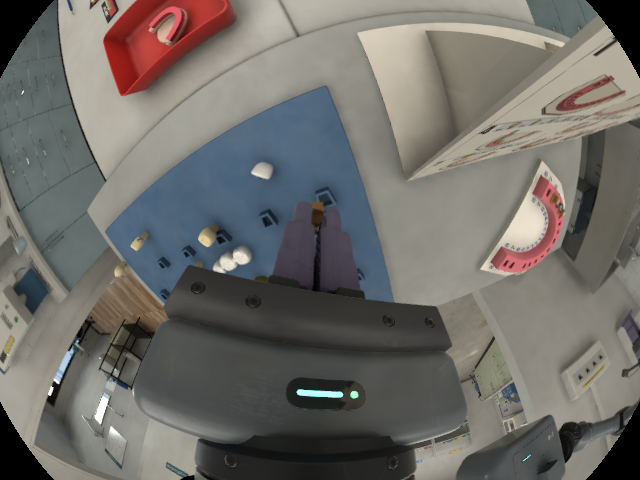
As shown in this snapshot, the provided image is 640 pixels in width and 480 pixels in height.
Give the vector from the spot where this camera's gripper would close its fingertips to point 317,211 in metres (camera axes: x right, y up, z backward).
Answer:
(0.002, 0.007, 0.003)

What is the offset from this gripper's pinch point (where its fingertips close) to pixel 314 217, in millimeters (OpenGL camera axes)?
(0, 2, 6)

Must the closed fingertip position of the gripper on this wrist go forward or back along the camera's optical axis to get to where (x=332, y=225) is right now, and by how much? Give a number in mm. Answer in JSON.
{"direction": "back", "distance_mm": 27}

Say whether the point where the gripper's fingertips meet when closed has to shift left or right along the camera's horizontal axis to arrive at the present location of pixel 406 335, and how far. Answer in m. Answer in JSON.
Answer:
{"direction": "right", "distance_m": 0.032}

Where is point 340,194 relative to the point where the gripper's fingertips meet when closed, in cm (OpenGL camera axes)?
(2.9, 4.4, -11.1)

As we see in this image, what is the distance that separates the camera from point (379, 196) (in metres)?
0.27

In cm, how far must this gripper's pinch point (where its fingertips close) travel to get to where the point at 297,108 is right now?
14.1

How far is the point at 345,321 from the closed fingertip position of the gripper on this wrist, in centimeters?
10.0

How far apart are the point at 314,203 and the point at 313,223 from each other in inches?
1.11

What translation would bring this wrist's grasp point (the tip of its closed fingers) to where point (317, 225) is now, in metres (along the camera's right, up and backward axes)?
(0.002, -0.003, 0.009)

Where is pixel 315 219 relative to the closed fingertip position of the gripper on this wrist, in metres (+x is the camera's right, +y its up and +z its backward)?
(0.001, 0.001, 0.008)

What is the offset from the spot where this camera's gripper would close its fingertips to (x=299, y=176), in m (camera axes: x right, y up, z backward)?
(-0.021, 0.063, -0.098)

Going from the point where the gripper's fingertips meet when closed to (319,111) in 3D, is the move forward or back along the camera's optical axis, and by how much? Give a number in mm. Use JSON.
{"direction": "forward", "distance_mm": 54}

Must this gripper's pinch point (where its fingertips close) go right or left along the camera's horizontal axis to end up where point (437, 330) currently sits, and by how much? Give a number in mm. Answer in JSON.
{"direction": "right", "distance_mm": 46}

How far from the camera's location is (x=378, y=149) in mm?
237

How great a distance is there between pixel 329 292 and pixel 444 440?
6.03m

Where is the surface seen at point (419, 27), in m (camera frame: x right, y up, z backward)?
(0.113, 0.242, -0.141)

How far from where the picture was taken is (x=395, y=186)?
0.26 meters

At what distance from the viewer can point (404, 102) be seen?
7.86 inches
